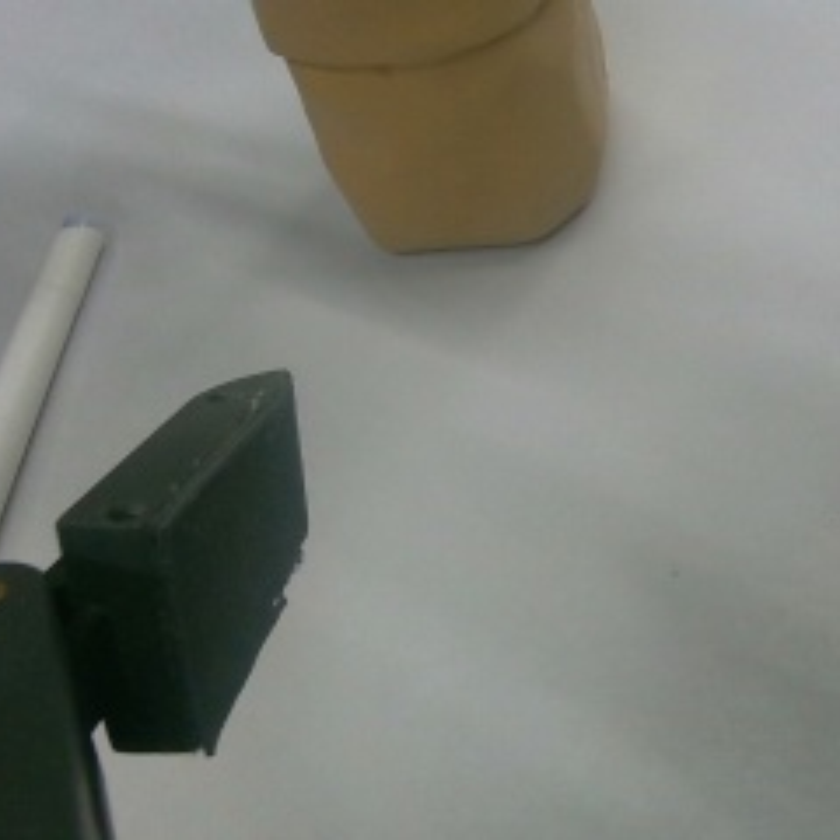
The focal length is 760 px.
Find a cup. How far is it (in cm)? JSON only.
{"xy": [460, 106], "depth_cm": 15.4}
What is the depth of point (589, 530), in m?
0.151
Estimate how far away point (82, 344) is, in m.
0.209
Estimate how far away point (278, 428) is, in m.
0.090
